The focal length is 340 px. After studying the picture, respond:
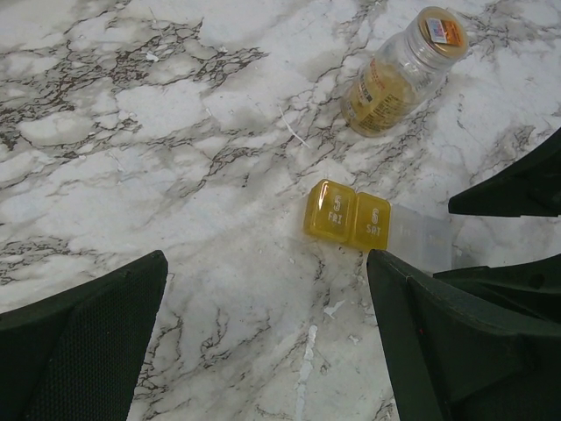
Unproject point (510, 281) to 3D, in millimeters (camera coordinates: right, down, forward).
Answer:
(125, 37, 188)

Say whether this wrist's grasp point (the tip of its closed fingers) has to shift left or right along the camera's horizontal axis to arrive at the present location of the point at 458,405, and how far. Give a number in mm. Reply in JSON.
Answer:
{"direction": "right", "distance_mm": 47}

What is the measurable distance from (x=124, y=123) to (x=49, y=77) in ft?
0.178

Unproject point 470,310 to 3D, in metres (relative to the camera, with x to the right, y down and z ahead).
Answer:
(0.045, 0.023, 0.082)

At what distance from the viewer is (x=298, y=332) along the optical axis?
0.747ft

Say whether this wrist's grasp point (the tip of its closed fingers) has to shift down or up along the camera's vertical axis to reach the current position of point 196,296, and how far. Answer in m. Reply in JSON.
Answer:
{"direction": "down", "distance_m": 0.032}

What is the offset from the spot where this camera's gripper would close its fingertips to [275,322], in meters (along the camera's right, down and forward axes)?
(0.002, 0.052, 0.075)

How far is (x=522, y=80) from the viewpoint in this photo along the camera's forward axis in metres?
0.393

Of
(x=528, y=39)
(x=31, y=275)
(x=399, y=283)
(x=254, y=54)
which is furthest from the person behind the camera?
(x=528, y=39)

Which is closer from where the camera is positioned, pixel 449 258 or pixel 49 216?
pixel 49 216

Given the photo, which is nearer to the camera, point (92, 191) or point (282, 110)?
point (92, 191)

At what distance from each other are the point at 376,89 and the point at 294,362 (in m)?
0.198

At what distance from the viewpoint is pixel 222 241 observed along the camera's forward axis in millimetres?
228

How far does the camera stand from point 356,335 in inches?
9.46

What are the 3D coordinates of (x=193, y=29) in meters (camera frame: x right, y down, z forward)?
(-0.071, -0.145, 0.266)

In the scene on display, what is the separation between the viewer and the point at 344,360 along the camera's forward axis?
23.3cm

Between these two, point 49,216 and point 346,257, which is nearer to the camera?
point 49,216

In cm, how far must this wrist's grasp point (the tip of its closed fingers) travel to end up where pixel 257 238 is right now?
8.8

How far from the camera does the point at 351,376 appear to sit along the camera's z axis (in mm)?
231

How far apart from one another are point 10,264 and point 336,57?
28.6 centimetres

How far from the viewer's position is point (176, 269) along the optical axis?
21.4 cm

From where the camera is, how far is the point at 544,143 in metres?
0.207

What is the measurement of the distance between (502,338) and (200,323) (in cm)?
18.0

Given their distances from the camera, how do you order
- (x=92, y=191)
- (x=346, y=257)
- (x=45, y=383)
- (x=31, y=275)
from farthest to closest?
(x=346, y=257) > (x=92, y=191) > (x=31, y=275) > (x=45, y=383)

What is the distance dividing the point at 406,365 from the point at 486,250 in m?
0.242

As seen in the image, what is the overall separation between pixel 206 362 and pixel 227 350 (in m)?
0.014

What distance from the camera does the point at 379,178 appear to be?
11.23 inches
